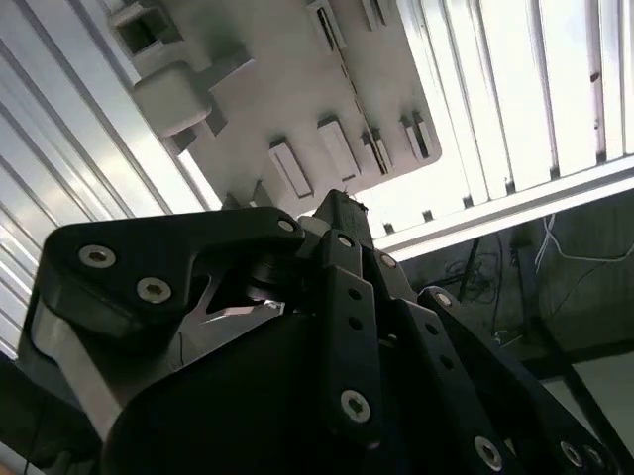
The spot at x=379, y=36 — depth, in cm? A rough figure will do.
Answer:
30cm.
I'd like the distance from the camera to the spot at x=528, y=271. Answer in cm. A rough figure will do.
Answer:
Roughly 141cm from the viewpoint.
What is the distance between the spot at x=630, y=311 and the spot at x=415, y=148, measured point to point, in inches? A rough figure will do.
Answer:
My estimate is 67in.
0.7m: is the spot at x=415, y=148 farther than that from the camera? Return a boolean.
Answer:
False
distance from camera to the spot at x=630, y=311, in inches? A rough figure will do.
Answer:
Estimated at 60in.
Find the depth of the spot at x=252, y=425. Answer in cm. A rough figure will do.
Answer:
6cm, roughly.
